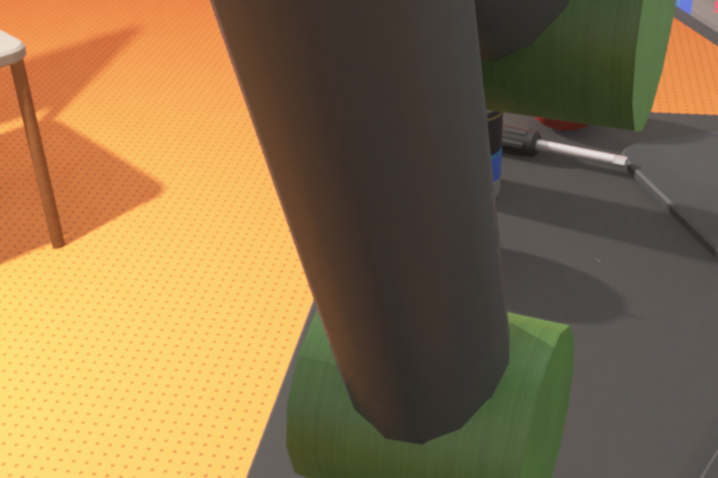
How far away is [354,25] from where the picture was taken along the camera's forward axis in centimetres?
25.4

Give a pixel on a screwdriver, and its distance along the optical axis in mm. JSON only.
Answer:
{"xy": [534, 143], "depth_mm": 877}

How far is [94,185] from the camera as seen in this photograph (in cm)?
246.8

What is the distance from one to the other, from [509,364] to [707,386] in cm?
26.7

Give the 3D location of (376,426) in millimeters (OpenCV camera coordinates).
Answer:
(7, 77, 420)

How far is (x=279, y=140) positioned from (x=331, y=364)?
15.8 centimetres

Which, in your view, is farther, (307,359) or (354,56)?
(307,359)

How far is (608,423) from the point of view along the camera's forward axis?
60.5 cm

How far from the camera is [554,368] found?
0.430 m

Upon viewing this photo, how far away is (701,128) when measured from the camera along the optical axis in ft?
3.036

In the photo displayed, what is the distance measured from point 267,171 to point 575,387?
1913mm

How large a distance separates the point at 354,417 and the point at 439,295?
0.103 m

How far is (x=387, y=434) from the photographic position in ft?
1.372

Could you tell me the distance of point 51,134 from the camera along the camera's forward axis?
2.720 meters

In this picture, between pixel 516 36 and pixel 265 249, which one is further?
pixel 265 249

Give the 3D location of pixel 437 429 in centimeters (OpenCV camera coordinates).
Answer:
(3.1, 7.5, 40.8)

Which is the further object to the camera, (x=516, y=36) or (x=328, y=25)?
(x=516, y=36)

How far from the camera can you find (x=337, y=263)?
1.088 feet
